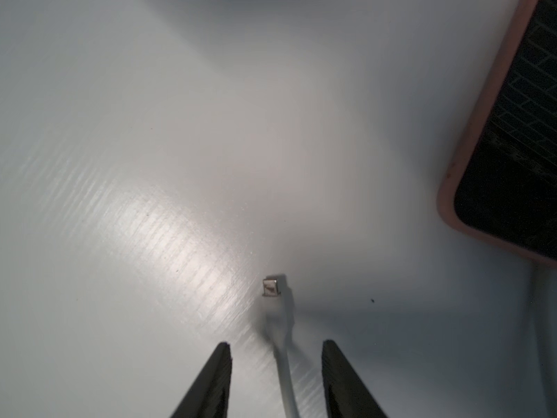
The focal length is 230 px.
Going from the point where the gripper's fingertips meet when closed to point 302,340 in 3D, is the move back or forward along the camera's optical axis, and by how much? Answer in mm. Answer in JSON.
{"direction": "forward", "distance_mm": 21}

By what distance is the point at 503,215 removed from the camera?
103mm

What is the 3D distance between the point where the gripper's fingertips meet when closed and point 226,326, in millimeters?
32

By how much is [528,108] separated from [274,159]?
0.105 m

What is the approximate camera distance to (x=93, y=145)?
4.39 inches

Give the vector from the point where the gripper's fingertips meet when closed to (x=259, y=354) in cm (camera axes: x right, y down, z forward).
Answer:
(-0.6, 1.6, 2.2)

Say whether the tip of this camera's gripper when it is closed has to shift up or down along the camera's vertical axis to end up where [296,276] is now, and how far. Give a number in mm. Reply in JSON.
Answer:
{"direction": "up", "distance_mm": 22}

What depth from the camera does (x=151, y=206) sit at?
0.113 meters

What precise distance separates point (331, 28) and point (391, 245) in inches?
3.75

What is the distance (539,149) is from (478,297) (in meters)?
0.063

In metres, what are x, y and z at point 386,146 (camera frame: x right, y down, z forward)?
(0.049, -0.026, 0.109)

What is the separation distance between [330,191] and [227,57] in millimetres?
74

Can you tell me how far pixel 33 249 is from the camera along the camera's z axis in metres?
0.116

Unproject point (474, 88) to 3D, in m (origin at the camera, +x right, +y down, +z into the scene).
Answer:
(0.085, -0.049, 0.107)

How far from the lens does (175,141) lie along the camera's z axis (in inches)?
4.35

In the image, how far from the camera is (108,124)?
0.111 meters

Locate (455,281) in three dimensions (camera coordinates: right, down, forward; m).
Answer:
(0.082, 0.031, 0.112)

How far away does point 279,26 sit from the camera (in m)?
0.107

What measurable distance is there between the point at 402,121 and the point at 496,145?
1.48 inches

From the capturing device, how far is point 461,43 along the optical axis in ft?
0.349

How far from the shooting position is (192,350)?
117mm

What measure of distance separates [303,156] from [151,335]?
4.47 inches
